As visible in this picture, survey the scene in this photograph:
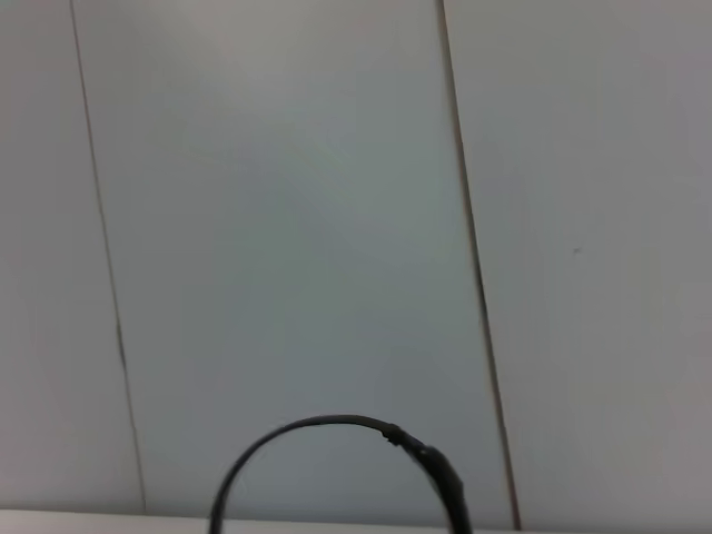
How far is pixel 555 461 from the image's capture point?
531 millimetres

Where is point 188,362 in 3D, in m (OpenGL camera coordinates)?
(-0.177, -0.095, -0.685)

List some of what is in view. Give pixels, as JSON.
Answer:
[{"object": "handle", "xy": [447, 483]}]

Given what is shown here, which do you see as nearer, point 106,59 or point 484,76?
point 484,76

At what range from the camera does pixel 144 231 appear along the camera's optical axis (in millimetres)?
692

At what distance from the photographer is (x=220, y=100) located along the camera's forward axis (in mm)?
637

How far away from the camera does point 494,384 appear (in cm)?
54.8

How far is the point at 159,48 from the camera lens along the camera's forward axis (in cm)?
66.0

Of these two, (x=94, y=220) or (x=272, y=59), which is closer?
(x=272, y=59)

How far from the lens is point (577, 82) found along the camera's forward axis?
49.0cm

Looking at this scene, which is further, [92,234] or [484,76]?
[92,234]

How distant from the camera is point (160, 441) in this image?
2.319 feet

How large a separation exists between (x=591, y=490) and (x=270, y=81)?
1.427ft

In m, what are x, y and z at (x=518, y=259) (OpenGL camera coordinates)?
(0.121, 0.007, -0.526)

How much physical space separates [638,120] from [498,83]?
4.10 inches

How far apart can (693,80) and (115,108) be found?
1.737 ft

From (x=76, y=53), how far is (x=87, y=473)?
0.450m

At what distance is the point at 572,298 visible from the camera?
0.511 meters
